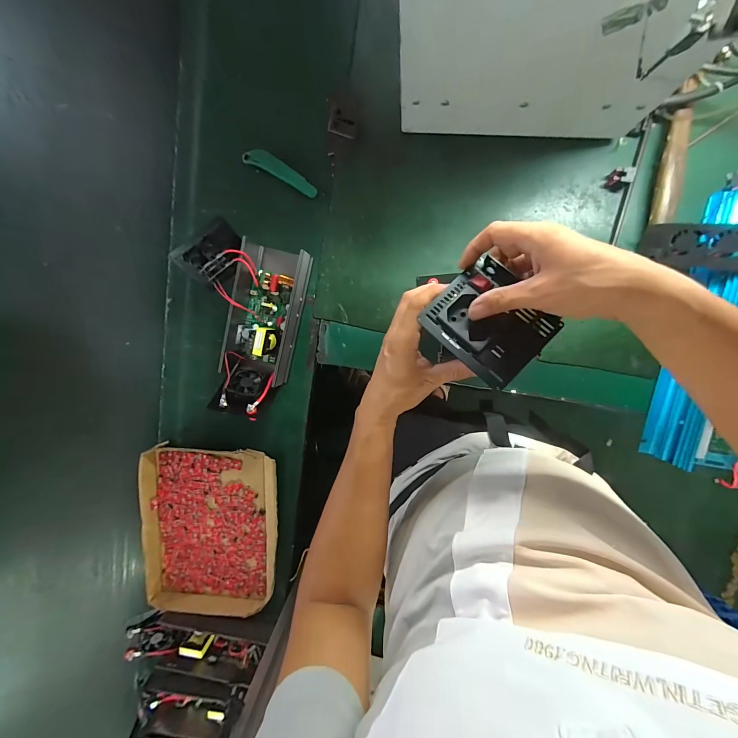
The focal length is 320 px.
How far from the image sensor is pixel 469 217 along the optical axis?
526 mm

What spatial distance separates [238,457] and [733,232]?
799 millimetres

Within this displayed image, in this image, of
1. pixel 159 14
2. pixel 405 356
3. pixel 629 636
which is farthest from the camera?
pixel 159 14

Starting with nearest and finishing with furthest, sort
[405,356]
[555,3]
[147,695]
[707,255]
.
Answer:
[405,356], [555,3], [707,255], [147,695]

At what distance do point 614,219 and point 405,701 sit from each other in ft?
2.083

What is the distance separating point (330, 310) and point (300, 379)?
13.6cm

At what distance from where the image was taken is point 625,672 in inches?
6.79

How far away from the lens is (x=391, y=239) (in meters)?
0.533

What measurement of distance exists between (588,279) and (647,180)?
1.360ft

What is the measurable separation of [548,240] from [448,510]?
0.260 meters

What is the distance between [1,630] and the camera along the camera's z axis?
78.1cm

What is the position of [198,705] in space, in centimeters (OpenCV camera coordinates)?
(-35.4, 70.0, 66.2)

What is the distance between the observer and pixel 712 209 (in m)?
0.479

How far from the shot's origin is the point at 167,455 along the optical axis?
61.4 centimetres

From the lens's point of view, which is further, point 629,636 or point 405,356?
point 405,356

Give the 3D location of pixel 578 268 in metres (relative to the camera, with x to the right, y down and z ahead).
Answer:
(0.148, -0.071, 0.229)

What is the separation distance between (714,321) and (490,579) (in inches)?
9.31

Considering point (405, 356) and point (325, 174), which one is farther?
point (325, 174)

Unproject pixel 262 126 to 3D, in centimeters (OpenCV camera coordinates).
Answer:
(-17.7, -40.1, 53.4)

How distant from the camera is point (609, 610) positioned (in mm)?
214

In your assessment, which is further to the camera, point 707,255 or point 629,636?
point 707,255

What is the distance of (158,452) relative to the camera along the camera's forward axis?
0.616m

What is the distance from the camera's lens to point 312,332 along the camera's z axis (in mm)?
568
